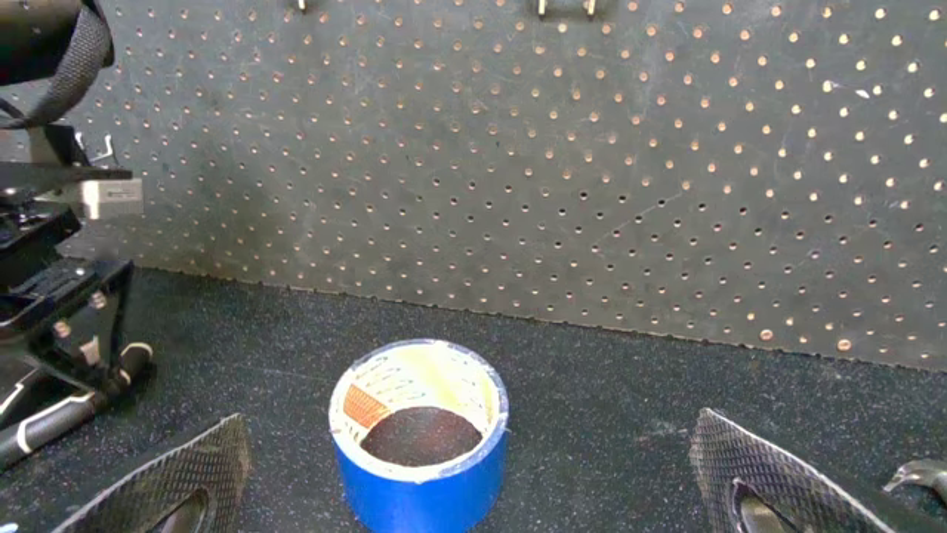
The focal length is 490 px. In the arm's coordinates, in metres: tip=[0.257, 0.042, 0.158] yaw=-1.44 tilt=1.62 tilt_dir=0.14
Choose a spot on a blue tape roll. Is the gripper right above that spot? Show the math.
Blue tape roll: at (438, 504)
Spot straight below the gripper: below the picture
Gap right in the picture ~ -0.016 m
Gap up in the picture ~ 0.052 m
Picture right, in the arm's axes = (cos(yaw), sin(yaw)) = (cos(-1.44), sin(-1.44)) = (0.130, -0.991)
Picture up, in the arm's axes = (-sin(yaw), cos(yaw)) = (0.991, 0.130)
Move = gap right * picture right + gap up * picture up = -0.016 * (0.130, -0.991) + 0.052 * (0.991, 0.130) = (0.049, 0.023) m
New position = tip + move = (0.257, 0.042) + (0.049, 0.023) = (0.306, 0.065) m
Length of the move = sqrt(0.049**2 + 0.023**2) = 0.054 m
Lined up (within 0.02 m)? 0.054 >= 0.02, so no
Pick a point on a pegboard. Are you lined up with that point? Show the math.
Pegboard: at (653, 168)
Spot straight below the gripper: below the picture
Gap right in the picture ~ 0.098 m
Gap up in the picture ~ 0.234 m
Picture right, in the arm's axes = (cos(yaw), sin(yaw)) = (cos(-1.44), sin(-1.44)) = (0.130, -0.991)
Picture up, in the arm's axes = (-sin(yaw), cos(yaw)) = (0.991, 0.130)
Move = gap right * picture right + gap up * picture up = 0.098 * (0.130, -0.991) + 0.234 * (0.991, 0.130) = (0.245, -0.067) m
New position = tip + move = (0.257, 0.042) + (0.245, -0.067) = (0.502, -0.025) m
Length of the move = sqrt(0.245**2 + (-0.067)**2) = 0.254 m
Lined up (within 0.02 m)? 0.254 >= 0.02, so no
